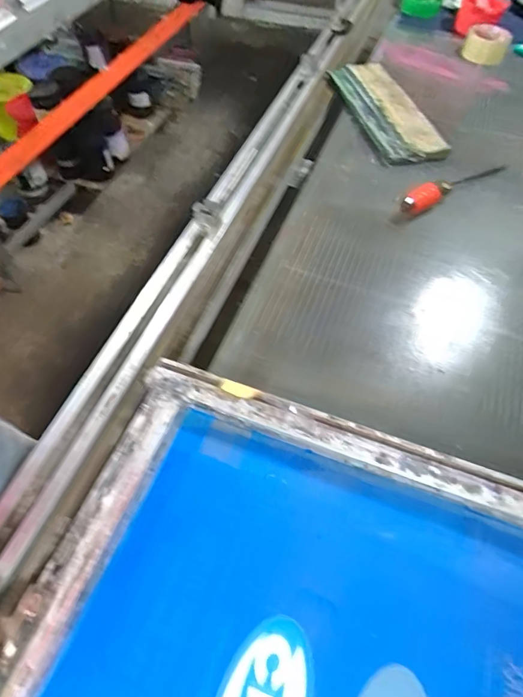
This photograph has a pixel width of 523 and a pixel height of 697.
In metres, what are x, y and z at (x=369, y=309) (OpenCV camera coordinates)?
(0.152, -0.055, 0.631)

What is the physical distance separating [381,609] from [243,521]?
0.15m

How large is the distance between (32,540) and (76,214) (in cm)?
158.4

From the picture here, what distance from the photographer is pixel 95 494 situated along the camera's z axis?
0.46 meters

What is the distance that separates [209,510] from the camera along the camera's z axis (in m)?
0.48

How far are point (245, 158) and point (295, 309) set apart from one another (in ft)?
1.05

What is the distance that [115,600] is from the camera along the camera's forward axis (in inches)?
16.87

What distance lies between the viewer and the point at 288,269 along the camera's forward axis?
2.188 ft

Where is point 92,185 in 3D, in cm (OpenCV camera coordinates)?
(-61.1, -59.0, 162.9)

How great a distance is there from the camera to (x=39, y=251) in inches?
65.88

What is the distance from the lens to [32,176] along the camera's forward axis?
1.58 m

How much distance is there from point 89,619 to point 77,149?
5.138 feet

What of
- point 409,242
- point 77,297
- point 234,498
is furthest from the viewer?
point 77,297

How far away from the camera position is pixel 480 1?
1005mm

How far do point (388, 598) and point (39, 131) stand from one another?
1.69 meters

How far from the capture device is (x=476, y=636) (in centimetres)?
40.7

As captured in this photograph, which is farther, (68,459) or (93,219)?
(93,219)

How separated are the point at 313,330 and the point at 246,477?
0.22 meters

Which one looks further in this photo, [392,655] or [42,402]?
[42,402]

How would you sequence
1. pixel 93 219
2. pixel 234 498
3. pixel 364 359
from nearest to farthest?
1. pixel 234 498
2. pixel 364 359
3. pixel 93 219

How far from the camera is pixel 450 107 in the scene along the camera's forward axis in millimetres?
1055

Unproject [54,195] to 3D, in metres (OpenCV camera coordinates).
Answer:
(-0.757, -0.560, 1.645)

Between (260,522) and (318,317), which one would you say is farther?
(318,317)
